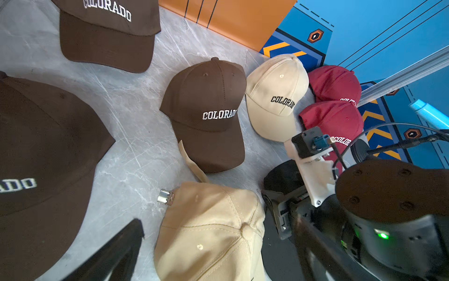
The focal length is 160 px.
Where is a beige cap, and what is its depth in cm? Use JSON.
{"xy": [278, 81], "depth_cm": 40.2}
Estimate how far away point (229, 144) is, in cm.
33.9
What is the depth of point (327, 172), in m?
0.210
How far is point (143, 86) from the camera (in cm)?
33.5
